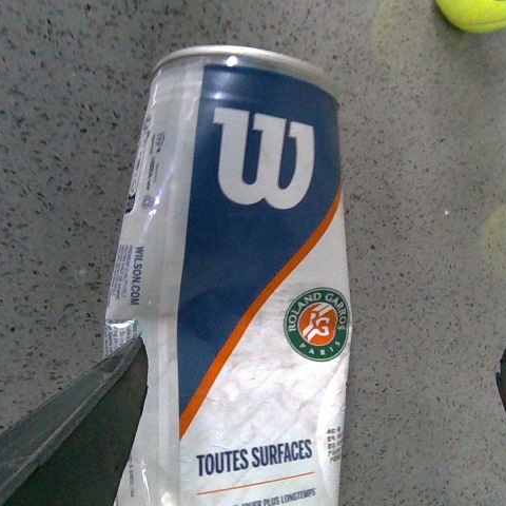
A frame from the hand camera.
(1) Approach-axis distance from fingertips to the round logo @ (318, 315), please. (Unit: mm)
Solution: Approx. 42 millimeters.
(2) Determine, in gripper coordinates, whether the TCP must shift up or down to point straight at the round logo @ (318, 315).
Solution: Down.
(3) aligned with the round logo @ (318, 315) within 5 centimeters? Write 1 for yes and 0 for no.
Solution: 1
